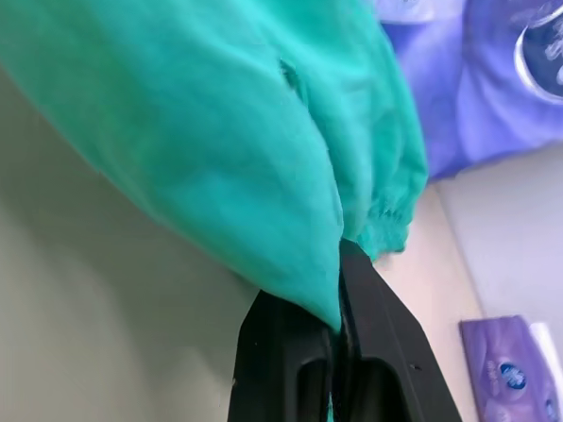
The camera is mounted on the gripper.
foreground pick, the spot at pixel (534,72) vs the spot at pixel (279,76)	the spot at pixel (279,76)
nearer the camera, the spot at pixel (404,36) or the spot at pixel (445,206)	the spot at pixel (404,36)
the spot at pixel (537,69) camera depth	14.4 inches
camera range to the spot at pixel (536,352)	15.1 inches
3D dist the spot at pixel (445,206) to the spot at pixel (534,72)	9.7 inches
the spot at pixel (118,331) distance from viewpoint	4.1 inches
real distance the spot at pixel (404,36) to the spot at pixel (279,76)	14.7 inches
